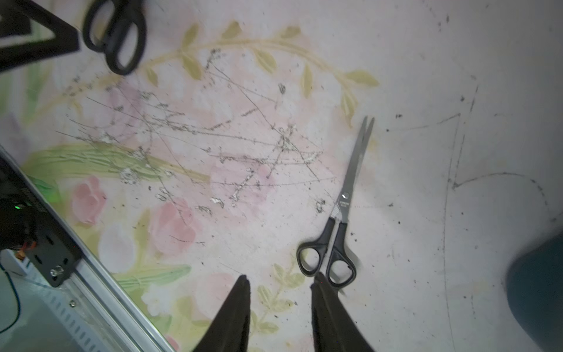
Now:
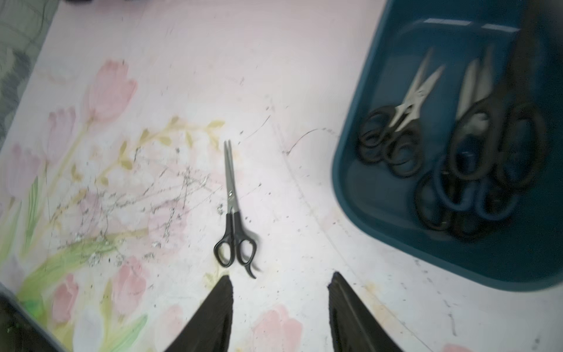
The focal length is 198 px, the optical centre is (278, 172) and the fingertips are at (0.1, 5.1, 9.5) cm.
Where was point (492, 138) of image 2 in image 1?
out of view
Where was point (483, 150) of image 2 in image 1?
out of view
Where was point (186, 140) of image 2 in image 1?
[301, 80]
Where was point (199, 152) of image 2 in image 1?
[317, 110]
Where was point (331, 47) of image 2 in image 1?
out of view
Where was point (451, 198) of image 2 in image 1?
out of view
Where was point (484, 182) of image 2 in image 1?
out of view
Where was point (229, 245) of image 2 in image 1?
[318, 253]
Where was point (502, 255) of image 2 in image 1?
out of view
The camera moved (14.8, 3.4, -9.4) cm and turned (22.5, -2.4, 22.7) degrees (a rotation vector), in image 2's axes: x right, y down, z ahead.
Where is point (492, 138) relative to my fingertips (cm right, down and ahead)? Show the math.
In image 1: out of view, so can't triangulate
Depth ≈ 16.7 cm
Right of the camera ≈ 18.2 cm
Down from the camera ≈ -2.6 cm
Offset = (right, down, depth) − fingertips = (18.2, -2.6, 16.7) − (0.1, 5.1, 9.5) = (18.1, -7.7, 7.2) cm
Between the fingers? no
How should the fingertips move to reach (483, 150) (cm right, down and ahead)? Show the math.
In image 1: out of view, so can't triangulate
Depth ≈ 17.0 cm
Right of the camera = (x − centre x) × depth ÷ focal length = (483 − 278) × 17.0 ÷ 198 = 17.6 cm
Down from the camera = (y − centre y) × depth ÷ focal length = (150 − 172) × 17.0 ÷ 198 = -1.9 cm
Offset = (right, down, depth) − fingertips = (17.6, -1.9, 17.0) − (0.1, 5.1, 9.5) = (17.5, -7.0, 7.5) cm
Between the fingers? no
